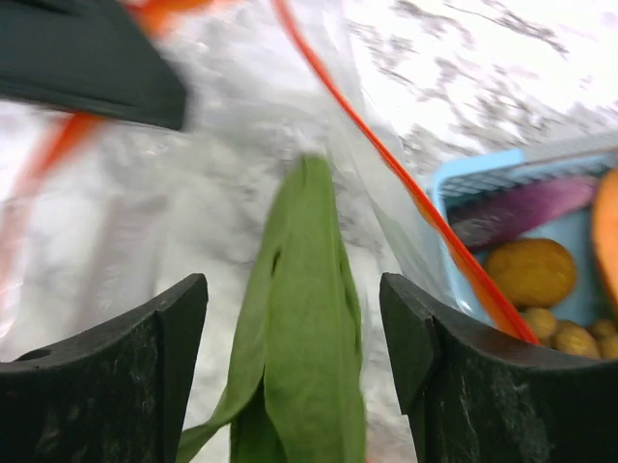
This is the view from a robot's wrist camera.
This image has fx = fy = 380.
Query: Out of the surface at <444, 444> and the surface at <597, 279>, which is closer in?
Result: The surface at <444, 444>.
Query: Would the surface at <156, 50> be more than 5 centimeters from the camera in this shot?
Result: Yes.
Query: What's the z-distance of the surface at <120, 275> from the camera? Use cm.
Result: Roughly 33.2 centimeters.
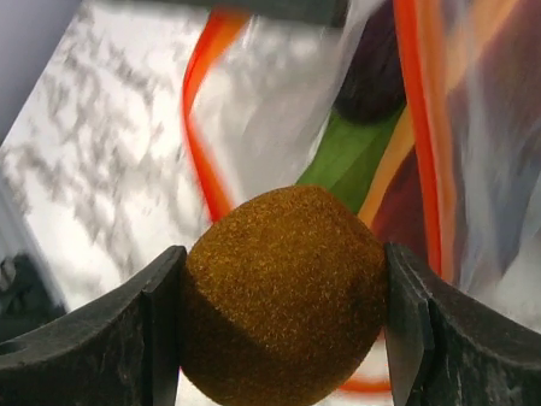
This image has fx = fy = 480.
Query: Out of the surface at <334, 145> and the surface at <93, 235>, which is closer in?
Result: The surface at <334, 145>.
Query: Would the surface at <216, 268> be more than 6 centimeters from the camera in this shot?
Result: Yes.
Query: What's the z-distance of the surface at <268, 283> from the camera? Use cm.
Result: Roughly 11.2 centimeters.
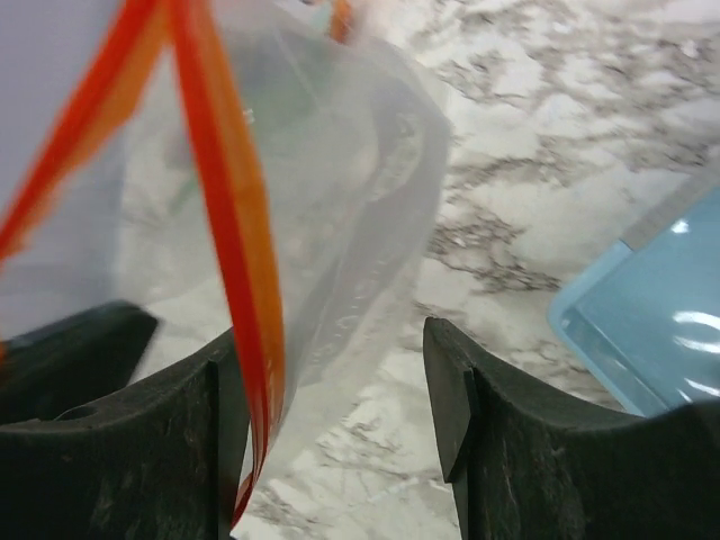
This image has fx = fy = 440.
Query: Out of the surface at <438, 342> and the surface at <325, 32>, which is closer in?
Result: The surface at <438, 342>.
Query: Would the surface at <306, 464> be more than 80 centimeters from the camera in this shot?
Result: No.
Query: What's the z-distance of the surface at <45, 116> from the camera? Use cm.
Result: Roughly 51.8 centimeters.
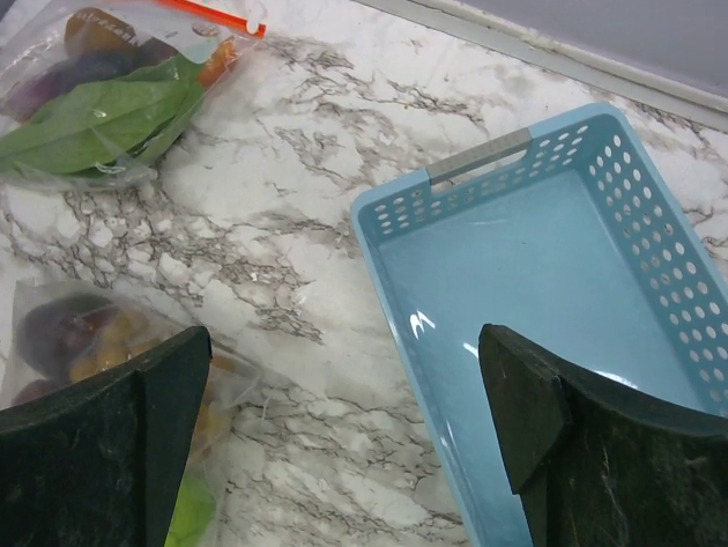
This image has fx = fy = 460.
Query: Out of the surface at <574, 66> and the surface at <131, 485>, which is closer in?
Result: The surface at <131, 485>.
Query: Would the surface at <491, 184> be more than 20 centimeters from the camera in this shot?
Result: Yes.
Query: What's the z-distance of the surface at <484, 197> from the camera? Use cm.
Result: Roughly 39.7 centimeters.
